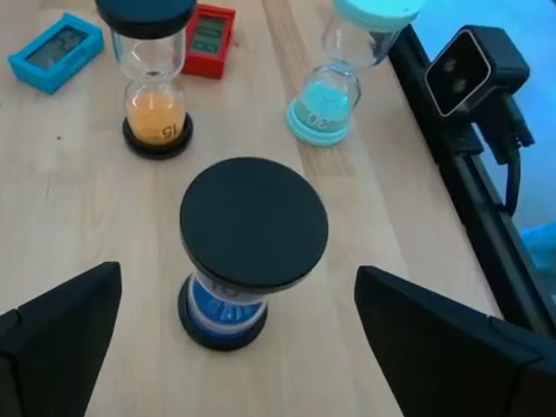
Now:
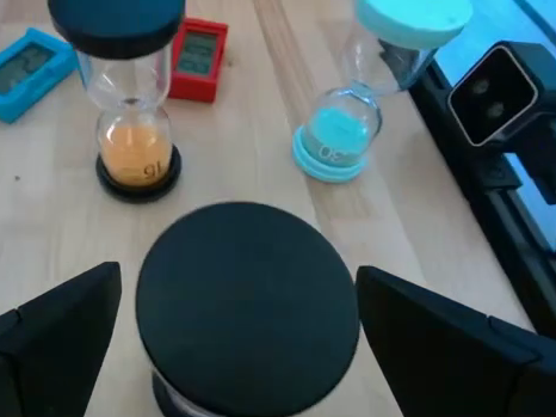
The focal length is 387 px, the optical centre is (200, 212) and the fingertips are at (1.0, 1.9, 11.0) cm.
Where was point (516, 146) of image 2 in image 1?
[476, 116]
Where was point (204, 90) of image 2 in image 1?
[213, 67]
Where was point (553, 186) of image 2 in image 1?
[503, 149]
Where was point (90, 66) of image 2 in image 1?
[121, 44]
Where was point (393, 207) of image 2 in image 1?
[370, 168]
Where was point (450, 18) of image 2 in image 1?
[404, 8]
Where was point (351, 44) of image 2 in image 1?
[332, 28]
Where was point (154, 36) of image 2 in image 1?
[173, 20]
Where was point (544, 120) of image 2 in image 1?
[498, 93]
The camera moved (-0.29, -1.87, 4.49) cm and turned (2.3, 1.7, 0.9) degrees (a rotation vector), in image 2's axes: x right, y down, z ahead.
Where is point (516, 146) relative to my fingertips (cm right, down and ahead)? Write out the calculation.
Same point in image 1: (476, 116)
Lens distortion: small
With the camera's turn undone = (476, 116) rotated by (-2.3, -1.7, -0.9) degrees = (455, 130)
Disparity in x = 455 - 516 = -61 px
Pixels from centre = 455 - 200 = 255 px
Depth = (focal length × move right - pixels from centre × move ahead) / disparity = (387 × (-0.29) - 255 × 4.49) / (-61) = (-112.23 - 1144.95) / (-61) = -1257.18 / (-61) = 20.6 cm
Right of the camera ≈ 17.1 cm
Down from the camera ≈ -3.6 cm
From the fingertips = (right, down, depth) - fingertips = (17.1, -3.6, 20.6) - (1.0, 1.9, 11.0) = (16.1, -5.5, 9.6) cm
Would the fingertips close on that exact spot? no
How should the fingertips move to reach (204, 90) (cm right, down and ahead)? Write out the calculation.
Same point in image 1: (213, 67)
Lens distortion: small
With the camera's turn undone = (213, 67) rotated by (-2.3, -1.7, -0.9) degrees = (199, 84)
Disparity in y = 84 - 90 = -6 px, too small to triangulate
Depth by eye ≈ 23.9 cm
Right of the camera = (x - centre x) × depth / focal length = (204 - 200) × 23.9 / 387 = 0.2 cm
Down from the camera = (y - centre y) × depth / focal length = (90 - 212) × 23.9 / 387 = -7.5 cm
From the fingertips = (right, down, depth) - fingertips = (0.2, -7.5, 23.9) - (1.0, 1.9, 11.0) = (-0.8, -9.4, 12.9) cm
Would the fingertips close on that exact spot? no
